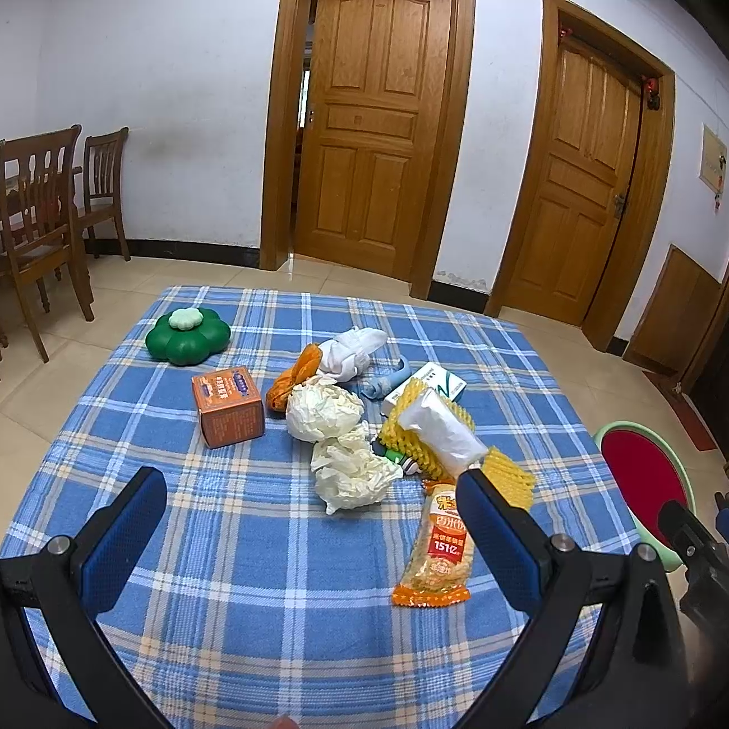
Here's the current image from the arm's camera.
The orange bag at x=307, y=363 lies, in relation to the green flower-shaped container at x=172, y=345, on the right side of it in the image.
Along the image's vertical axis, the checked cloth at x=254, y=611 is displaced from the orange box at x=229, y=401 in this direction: down.
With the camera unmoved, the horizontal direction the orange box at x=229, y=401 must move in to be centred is right.
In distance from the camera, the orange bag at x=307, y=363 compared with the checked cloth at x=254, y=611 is farther.
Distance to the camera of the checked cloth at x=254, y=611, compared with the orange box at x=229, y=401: closer.
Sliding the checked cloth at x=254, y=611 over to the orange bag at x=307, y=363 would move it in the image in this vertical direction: up.
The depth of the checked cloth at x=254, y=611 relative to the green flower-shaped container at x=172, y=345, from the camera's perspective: closer.
